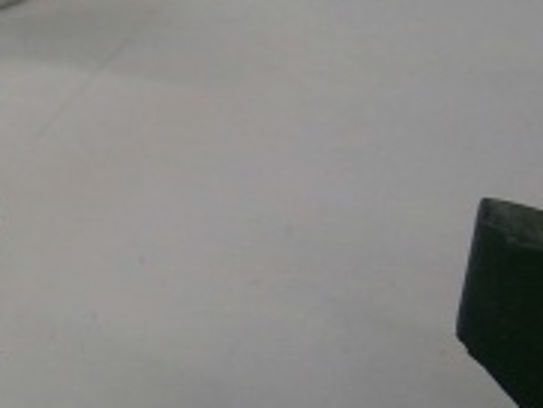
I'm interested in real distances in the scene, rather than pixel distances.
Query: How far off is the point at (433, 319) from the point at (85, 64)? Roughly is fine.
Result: 19 cm
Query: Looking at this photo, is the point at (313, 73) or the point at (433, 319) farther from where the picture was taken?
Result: The point at (313, 73)
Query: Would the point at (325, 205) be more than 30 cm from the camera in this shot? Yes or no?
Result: No
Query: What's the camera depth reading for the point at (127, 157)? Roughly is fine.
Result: 23 cm
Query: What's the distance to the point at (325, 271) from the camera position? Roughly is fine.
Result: 18 cm
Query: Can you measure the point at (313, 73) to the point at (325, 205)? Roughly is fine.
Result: 7 cm
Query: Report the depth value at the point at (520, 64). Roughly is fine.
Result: 24 cm
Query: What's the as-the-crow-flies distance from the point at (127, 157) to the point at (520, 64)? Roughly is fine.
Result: 14 cm
